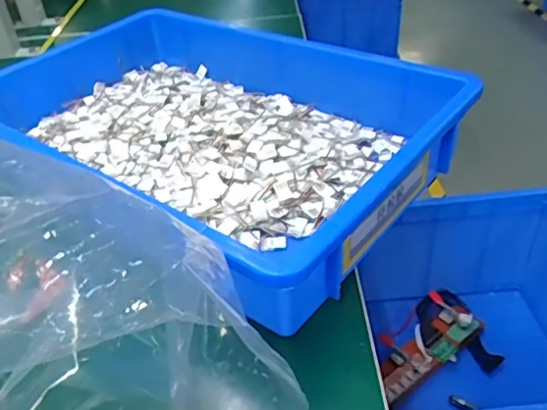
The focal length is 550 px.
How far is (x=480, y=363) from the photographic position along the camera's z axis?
0.950m

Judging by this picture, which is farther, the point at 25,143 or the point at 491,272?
the point at 491,272

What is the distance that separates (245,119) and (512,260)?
698 mm

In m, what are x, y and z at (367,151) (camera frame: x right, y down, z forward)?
(0.089, -0.051, 0.518)

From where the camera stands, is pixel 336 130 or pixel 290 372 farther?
pixel 336 130

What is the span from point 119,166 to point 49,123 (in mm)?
131

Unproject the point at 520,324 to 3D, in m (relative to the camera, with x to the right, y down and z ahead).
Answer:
(0.455, 0.219, 1.026)

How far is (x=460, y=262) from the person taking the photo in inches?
40.19

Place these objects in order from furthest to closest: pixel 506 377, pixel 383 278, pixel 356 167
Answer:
pixel 383 278
pixel 506 377
pixel 356 167

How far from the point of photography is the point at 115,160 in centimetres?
53.8

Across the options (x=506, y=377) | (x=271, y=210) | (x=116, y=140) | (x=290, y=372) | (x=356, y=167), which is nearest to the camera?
(x=290, y=372)

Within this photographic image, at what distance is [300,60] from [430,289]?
2.062ft

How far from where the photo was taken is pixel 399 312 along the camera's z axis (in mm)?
1012

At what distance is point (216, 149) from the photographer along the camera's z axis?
499mm

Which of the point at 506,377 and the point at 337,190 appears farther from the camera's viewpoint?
the point at 506,377

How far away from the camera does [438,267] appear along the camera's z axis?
102.3 centimetres

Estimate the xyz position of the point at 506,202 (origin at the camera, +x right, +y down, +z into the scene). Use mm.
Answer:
(399, -5, 949)

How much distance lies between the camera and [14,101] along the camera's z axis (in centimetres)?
58.4

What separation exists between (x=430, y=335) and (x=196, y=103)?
596 mm

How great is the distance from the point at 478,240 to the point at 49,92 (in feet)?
2.484

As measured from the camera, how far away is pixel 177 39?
68.7 cm

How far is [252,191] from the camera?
458 millimetres

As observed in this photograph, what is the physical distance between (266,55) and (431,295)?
0.594 meters
